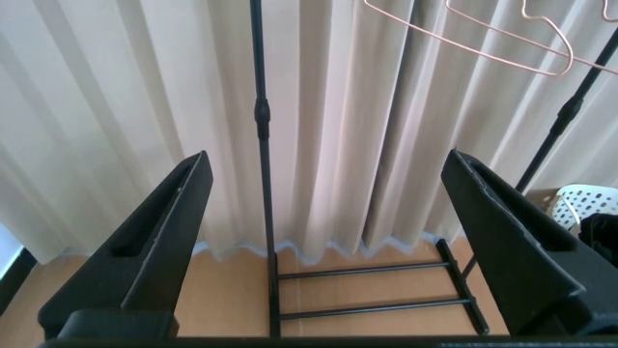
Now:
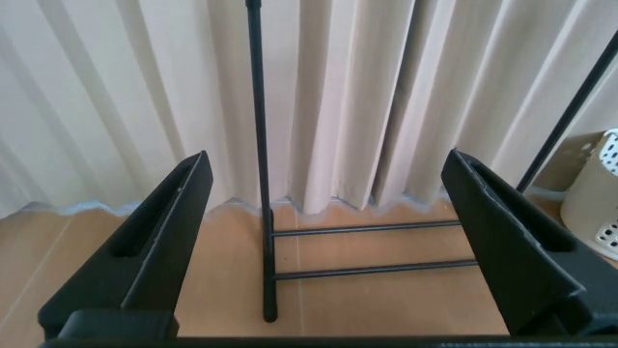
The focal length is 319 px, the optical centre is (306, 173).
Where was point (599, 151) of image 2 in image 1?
[553, 205]
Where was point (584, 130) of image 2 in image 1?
[544, 186]
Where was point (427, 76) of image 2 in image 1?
[405, 154]
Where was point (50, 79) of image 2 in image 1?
[93, 164]
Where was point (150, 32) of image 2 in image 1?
[177, 134]
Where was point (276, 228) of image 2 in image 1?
[279, 271]
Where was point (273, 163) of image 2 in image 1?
[277, 219]
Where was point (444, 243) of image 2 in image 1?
[426, 283]
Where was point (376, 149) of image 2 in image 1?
[364, 209]
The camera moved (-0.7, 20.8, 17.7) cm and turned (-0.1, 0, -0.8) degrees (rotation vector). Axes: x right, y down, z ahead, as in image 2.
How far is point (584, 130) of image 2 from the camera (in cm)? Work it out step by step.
In image 1: (544, 186)
Lens distortion: small
Without the rotation = (544, 186) rotated by (0.1, 0, 0.8) degrees = (544, 189)
Shift in y = 189 − 130 = 59 px
Pixels from centre = 189 − 173 = 16 px
Depth = (focal length × move down − pixels from centre × move ahead) / shift = (319 × 20.8 − 16 × 17.7) / 59 = (6635.2 − 283.2) / 59 = 6352 / 59 = 107.7 cm
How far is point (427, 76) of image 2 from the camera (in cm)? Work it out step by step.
In image 1: (405, 154)
Lens distortion: small
Without the rotation = (405, 154) rotated by (0.1, 0, 0.8) degrees = (405, 155)
Shift in y = 155 − 76 = 79 px
Pixels from centre = 155 − 173 = -18 px
Depth = (focal length × move down − pixels from centre × move ahead) / shift = (319 × 20.8 − (-18) × 17.7) / 79 = (6635.2 − (-318.6)) / 79 = 6953.8 / 79 = 88.0 cm
